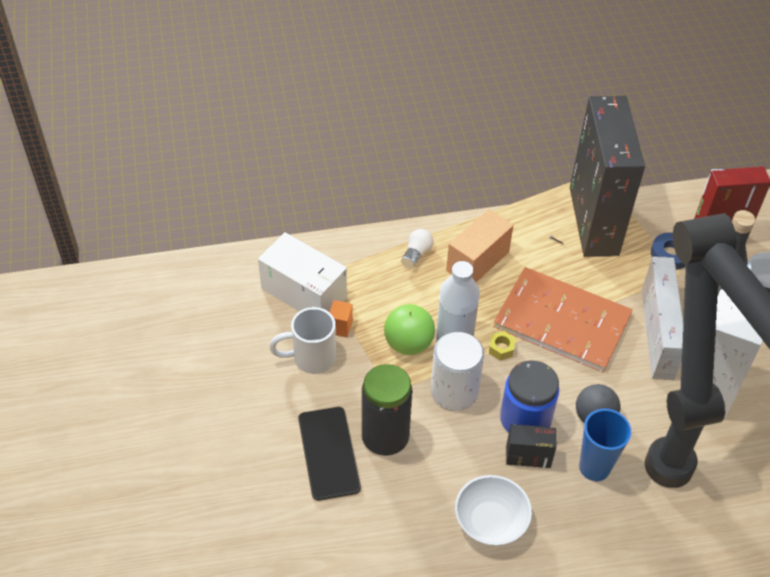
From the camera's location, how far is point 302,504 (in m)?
1.573

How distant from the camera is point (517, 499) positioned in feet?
5.123

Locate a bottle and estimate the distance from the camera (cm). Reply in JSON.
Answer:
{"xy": [458, 302], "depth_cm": 164.0}

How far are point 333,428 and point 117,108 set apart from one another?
2.077 meters

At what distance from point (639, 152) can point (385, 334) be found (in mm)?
488

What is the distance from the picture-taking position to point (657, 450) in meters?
1.598

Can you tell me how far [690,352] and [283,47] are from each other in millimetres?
2460

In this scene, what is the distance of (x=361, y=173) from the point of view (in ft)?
10.699

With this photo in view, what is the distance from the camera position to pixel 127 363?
1.719 metres

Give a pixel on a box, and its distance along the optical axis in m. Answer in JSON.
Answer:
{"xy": [481, 244], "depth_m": 1.787}

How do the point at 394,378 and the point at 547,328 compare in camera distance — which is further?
the point at 547,328

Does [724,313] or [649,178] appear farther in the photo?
[649,178]

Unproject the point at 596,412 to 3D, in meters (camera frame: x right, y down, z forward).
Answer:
(0.298, 0.174, 1.548)

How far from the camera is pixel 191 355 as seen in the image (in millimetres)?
1730

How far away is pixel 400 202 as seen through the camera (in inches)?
125.66

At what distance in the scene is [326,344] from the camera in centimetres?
166.3

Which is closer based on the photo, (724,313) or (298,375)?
(724,313)

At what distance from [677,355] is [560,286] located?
236 millimetres

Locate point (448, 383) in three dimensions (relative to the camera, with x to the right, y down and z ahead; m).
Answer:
(0.093, 0.139, 1.616)
